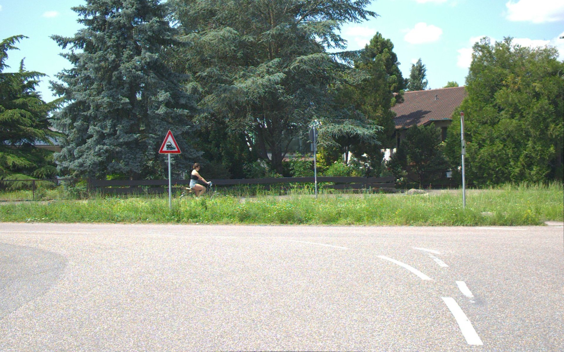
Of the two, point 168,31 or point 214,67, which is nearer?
point 168,31

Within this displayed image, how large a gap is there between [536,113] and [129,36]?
23.3m

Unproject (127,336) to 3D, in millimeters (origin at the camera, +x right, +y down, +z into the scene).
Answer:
(-1300, 1399, 8601)

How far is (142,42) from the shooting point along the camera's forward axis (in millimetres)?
49569

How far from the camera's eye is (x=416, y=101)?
74106mm

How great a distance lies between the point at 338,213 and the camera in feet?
95.9

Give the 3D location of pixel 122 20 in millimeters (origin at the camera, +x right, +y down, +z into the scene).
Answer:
(-7730, -7389, 49230)

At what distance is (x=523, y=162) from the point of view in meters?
57.3

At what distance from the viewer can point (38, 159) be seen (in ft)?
219

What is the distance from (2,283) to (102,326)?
346 centimetres

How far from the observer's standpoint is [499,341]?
8.31 meters

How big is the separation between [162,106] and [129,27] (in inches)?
184

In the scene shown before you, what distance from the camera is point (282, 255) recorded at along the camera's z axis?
1552 centimetres

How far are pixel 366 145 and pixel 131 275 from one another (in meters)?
47.8

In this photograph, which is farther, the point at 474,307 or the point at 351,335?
the point at 474,307

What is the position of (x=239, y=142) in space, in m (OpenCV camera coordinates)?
(-2.21, -1.63, 55.28)

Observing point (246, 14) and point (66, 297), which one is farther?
point (246, 14)

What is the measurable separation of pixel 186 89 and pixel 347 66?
1351cm

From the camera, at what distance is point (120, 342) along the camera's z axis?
827cm

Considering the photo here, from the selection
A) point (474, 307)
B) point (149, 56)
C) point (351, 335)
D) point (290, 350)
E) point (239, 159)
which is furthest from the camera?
point (239, 159)

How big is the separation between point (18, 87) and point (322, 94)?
27923mm

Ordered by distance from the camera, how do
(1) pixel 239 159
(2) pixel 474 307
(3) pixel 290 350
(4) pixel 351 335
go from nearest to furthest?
1. (3) pixel 290 350
2. (4) pixel 351 335
3. (2) pixel 474 307
4. (1) pixel 239 159

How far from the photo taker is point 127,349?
7.87m
